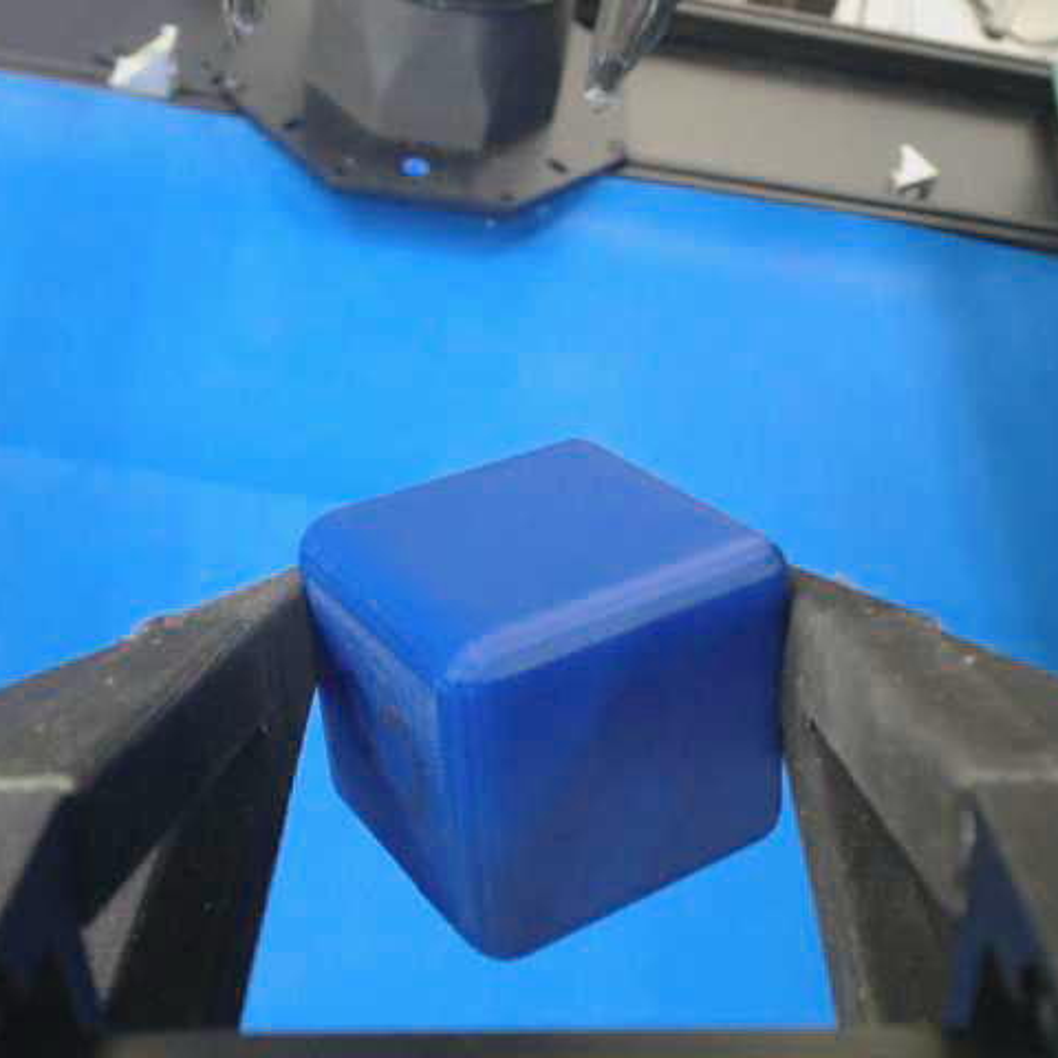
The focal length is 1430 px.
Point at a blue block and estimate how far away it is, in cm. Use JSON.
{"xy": [543, 686], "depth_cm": 12.5}
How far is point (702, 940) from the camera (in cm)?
48.2
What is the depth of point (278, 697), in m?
0.139
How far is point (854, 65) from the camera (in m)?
0.804
